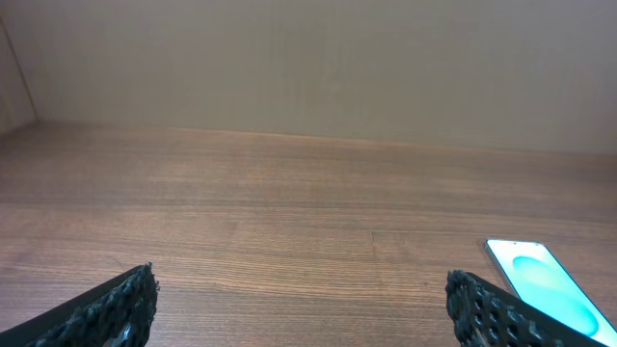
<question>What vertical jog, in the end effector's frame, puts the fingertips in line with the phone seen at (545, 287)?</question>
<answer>down by 16.9 centimetres</answer>
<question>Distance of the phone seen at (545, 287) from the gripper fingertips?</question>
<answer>33.4 centimetres</answer>
